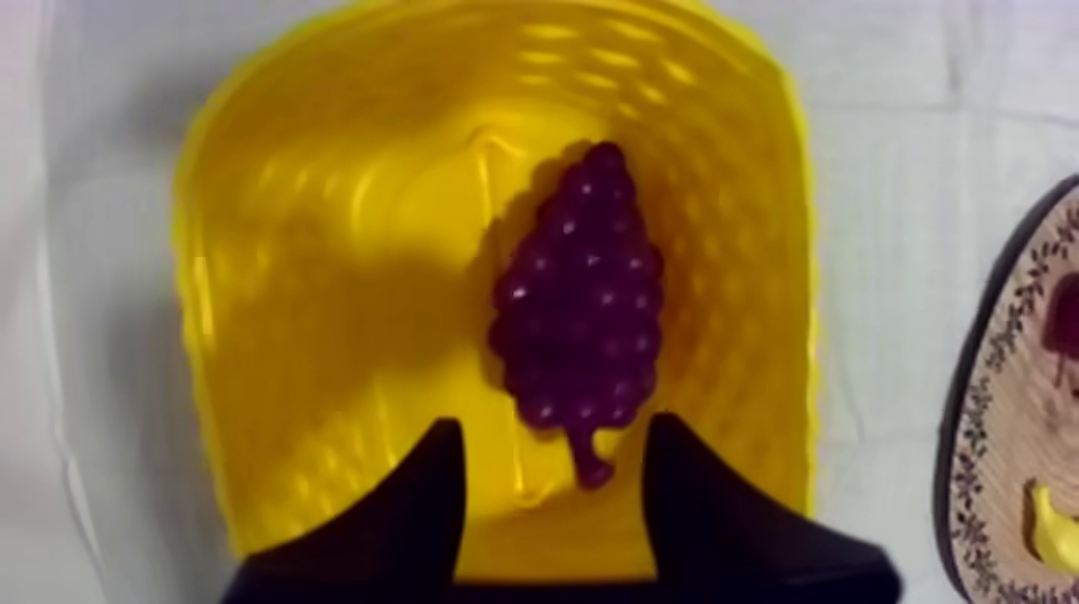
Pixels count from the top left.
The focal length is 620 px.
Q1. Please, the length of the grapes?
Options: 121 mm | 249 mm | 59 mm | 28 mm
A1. 121 mm

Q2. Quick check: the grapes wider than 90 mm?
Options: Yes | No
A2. No

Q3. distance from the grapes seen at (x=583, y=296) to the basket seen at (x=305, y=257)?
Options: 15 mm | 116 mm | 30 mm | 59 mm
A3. 116 mm

